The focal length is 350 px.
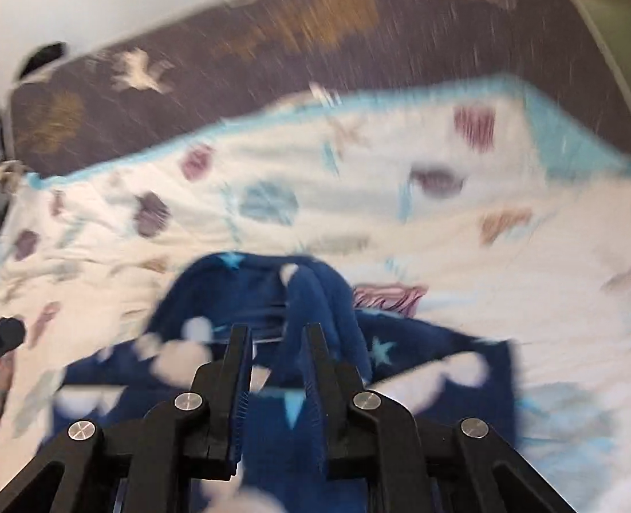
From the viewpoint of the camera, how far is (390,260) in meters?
0.377

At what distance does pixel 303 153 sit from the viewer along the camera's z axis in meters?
0.614

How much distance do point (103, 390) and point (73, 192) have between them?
0.808 metres

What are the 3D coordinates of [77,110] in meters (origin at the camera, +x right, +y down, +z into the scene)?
(-0.766, -0.476, 0.890)

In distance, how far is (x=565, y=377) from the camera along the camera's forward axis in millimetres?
220

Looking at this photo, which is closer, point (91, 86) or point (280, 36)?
point (280, 36)

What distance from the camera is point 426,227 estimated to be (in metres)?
0.472

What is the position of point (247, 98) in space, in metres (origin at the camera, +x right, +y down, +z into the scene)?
(-0.153, -0.367, 0.751)

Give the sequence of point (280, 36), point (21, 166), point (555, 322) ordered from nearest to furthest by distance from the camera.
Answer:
point (555, 322), point (280, 36), point (21, 166)

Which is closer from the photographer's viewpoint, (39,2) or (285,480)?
(285,480)

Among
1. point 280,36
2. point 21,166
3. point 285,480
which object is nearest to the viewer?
point 285,480

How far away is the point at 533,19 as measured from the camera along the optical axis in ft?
1.914

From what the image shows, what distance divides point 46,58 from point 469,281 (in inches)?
56.97

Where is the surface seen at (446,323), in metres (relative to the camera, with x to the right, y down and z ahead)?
(0.114, 0.058, 0.290)

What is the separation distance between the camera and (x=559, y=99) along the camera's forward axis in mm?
558

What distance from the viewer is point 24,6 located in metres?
0.791

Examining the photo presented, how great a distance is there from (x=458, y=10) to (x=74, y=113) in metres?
1.170

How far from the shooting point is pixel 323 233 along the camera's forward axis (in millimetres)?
532

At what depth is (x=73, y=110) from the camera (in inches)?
35.05

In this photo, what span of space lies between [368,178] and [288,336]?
373mm

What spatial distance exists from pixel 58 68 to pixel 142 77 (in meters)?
0.408

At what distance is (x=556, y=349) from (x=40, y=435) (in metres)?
0.521
